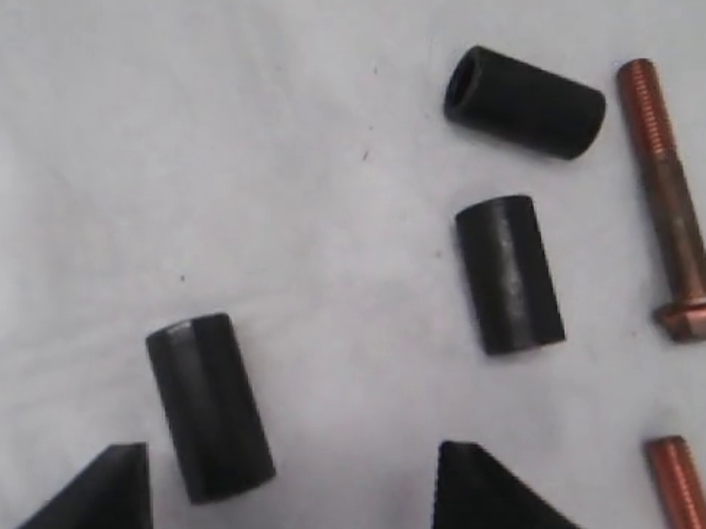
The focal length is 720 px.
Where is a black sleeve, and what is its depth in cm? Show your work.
Pixel: (207, 408)
Edge pixels: (185, 320), (235, 494)
Apparent span = √((235 − 185)² + (494 − 320)²) = 181 px
Real span ≈ 3.3 cm
Depth = focal length × real span / apparent span = 720 × 3.3 / 181 = 13.1 cm
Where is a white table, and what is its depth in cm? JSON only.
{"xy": [8, 177], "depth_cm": 14.2}
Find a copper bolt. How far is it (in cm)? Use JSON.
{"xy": [676, 200], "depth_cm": 17.1}
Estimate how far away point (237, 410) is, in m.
0.136
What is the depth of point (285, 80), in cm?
16.1
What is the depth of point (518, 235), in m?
0.155
